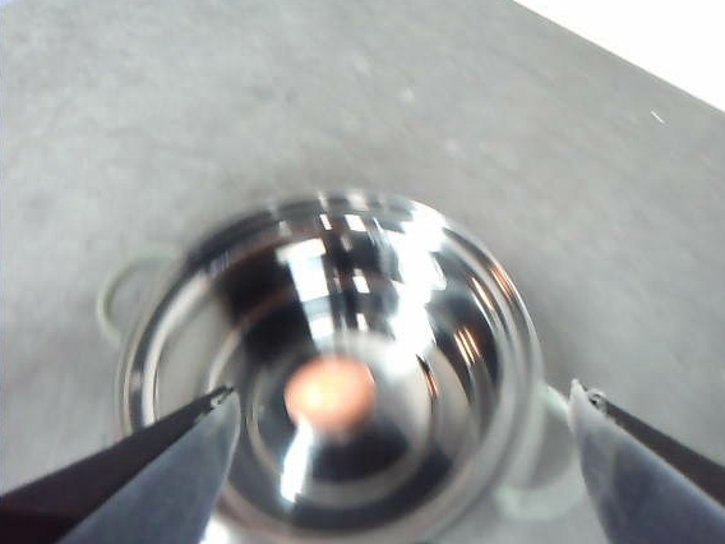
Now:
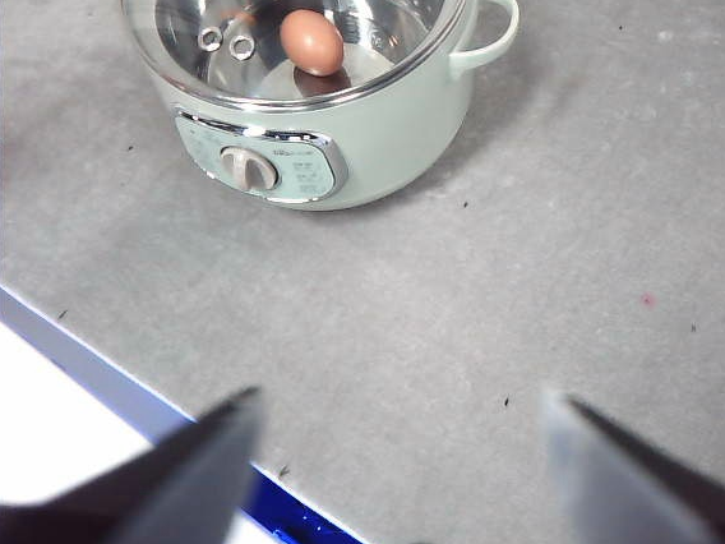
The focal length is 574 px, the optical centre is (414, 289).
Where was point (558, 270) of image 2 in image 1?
out of view
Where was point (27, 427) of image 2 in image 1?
out of view
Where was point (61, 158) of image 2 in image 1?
[25, 448]
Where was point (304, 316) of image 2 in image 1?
out of view
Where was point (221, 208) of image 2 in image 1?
out of view
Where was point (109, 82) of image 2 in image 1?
[97, 345]
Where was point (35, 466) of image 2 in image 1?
out of view
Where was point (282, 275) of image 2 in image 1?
out of view
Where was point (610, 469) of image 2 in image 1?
on the gripper
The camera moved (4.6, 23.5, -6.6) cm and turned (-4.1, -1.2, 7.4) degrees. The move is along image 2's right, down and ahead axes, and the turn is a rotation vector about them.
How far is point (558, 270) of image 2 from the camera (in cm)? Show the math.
Same point in image 1: out of view, so can't triangulate
Depth by eye ≈ 44.4 cm
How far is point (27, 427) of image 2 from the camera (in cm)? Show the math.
Same point in image 1: out of view, so can't triangulate
Depth by eye ≈ 41.1 cm
